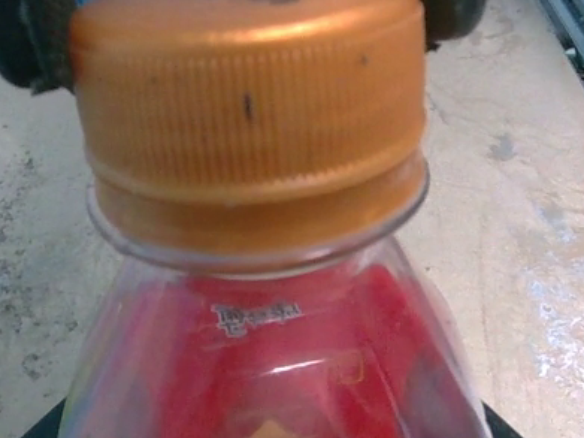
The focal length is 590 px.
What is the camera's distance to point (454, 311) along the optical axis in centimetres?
29.6

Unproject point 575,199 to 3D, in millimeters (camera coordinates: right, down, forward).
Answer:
(152, -11, 319)

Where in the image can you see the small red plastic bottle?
(271, 426)

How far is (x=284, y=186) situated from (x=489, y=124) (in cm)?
35.6

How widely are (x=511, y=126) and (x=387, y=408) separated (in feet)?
1.126

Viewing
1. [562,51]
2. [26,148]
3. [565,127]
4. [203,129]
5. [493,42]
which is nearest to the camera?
[203,129]

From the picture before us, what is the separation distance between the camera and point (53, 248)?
1.350 feet

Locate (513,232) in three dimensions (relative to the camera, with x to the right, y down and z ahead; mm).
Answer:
(117, 7, 316)

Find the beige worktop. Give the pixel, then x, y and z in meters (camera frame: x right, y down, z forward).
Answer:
(562, 277), at (0.132, 0.028, 0.293)

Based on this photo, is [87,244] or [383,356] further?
[87,244]

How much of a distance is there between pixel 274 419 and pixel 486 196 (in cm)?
30.6

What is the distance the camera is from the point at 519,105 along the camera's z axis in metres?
0.375

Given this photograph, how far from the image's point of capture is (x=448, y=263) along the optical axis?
315 mm

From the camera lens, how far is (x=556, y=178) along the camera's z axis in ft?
1.086

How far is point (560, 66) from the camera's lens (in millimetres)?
387

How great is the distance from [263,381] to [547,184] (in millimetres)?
314

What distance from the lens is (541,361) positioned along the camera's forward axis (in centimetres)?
27.0

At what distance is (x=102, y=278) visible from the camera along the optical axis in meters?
0.379

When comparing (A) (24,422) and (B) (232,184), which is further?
(A) (24,422)
